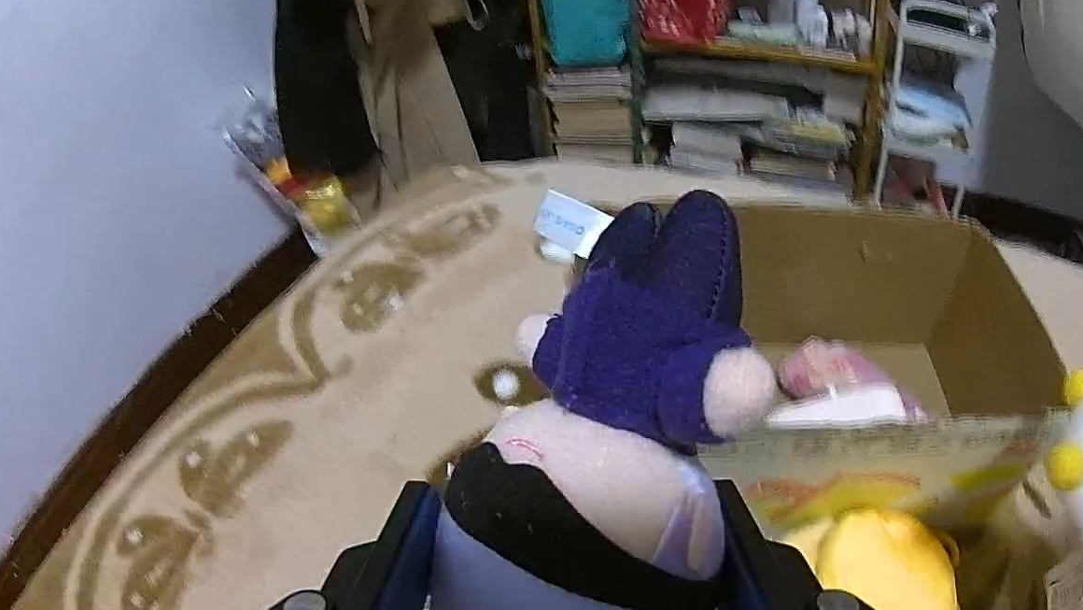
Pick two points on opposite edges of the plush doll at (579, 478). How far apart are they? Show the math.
Actual size ≈ 4.6 cm
Edges: (456, 464), (715, 494)
Size in pixels = sqrt((715 - 456)^2 + (494 - 464)^2) = 261 px
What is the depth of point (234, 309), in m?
1.156
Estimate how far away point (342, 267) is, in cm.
51.9
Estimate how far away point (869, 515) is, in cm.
23.5
